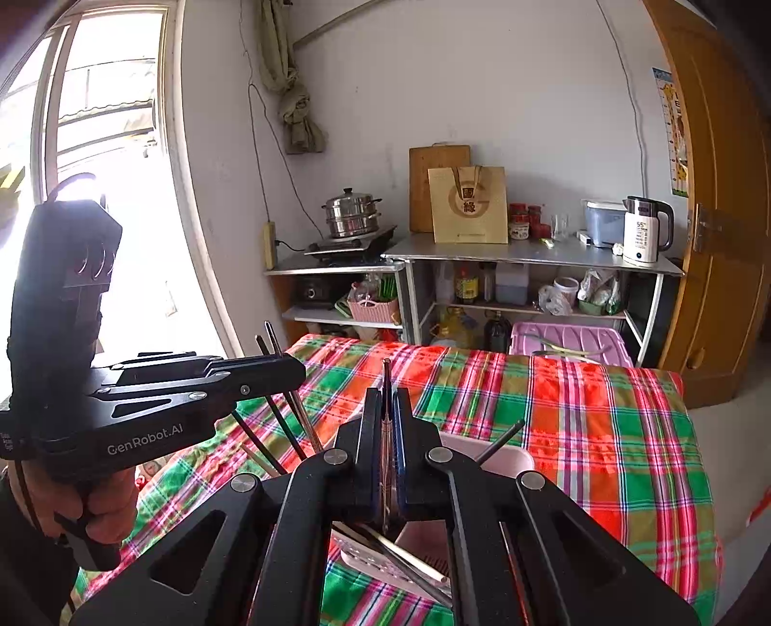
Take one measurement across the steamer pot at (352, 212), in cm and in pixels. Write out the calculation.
Actual size ≈ 24.0 cm
Edge pixels: (325, 216), (376, 208)
Size in pixels = sqrt((376 - 325)^2 + (216 - 208)^2) = 52 px
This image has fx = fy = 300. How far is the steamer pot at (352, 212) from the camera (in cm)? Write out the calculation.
Distance = focal length * actual size / size in pixels = 300 * 24.0 / 52 = 138.5 cm
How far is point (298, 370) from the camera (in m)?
0.153
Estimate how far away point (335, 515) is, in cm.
6.5
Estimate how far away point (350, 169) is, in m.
1.480
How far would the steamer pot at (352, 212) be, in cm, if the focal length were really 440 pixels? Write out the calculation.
Distance = focal length * actual size / size in pixels = 440 * 24.0 / 52 = 203.1 cm
